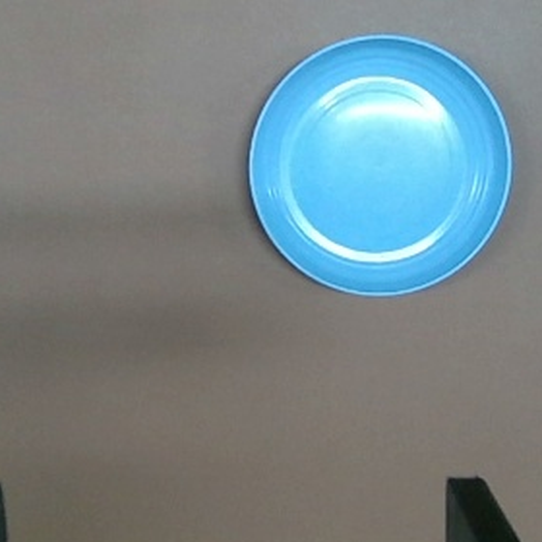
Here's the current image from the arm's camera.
How wide does the blue plate measure, in inches? 7.8 inches.
Need depth of the blue plate from the camera. I need it in inches. 23.1 inches.
